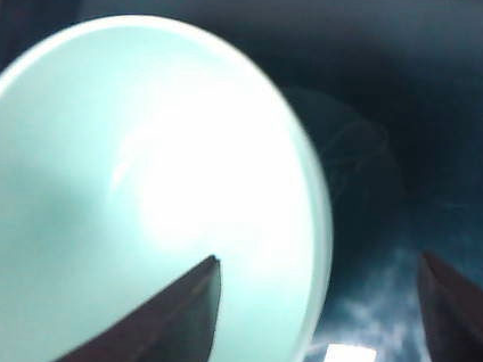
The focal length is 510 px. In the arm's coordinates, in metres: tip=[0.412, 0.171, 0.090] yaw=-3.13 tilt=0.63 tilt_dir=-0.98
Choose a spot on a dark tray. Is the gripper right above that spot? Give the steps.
Dark tray: at (481, 103)
Going straight down, the gripper lands at: (320, 271)
Gap right in the picture ≈ 0.036 m
Gap up in the picture ≈ 0.050 m
Picture right, in the arm's axes = (cos(yaw), sin(yaw)) = (cos(-3.13), sin(-3.13)) = (-1.000, -0.012)
Picture up, in the arm's axes = (-sin(yaw), cos(yaw)) = (0.012, -1.000)
Move = gap right × picture right + gap up × picture up = 0.036 × (-1.000, -0.012) + 0.050 × (0.012, -1.000) = (-0.035, -0.050) m
New position = tip + move = (0.412, 0.171) + (-0.035, -0.050) = (0.377, 0.121) m
Length of the move = √((-0.035)² + (-0.050)²) = 0.061 m
Lined up (within 0.02 m)? 0.061 ≥ 0.02, so no
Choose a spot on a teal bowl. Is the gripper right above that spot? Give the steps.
Teal bowl: at (131, 151)
Going straight down, the gripper lands at: (320, 271)
Gap right in the picture ≈ -0.086 m
Gap up in the picture ≈ 0.037 m
Picture right, in the arm's axes = (cos(yaw), sin(yaw)) = (cos(-3.13), sin(-3.13)) = (-1.000, -0.012)
Picture up, in the arm's axes = (-sin(yaw), cos(yaw)) = (0.012, -1.000)
Move = gap right × picture right + gap up × picture up = -0.086 × (-1.000, -0.012) + 0.037 × (0.012, -1.000) = (0.086, -0.036) m
New position = tip + move = (0.412, 0.171) + (0.086, -0.036) = (0.498, 0.135) m
Length of the move = √(0.086² + (-0.036)²) = 0.093 m
Lined up (within 0.02 m)? 0.093 ≥ 0.02, so no
